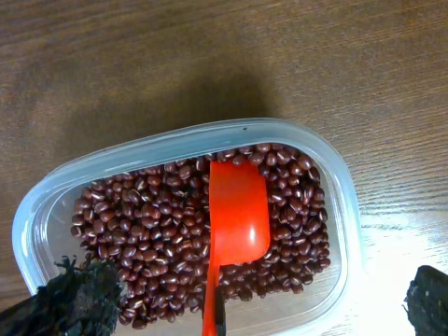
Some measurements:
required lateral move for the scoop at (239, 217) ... left
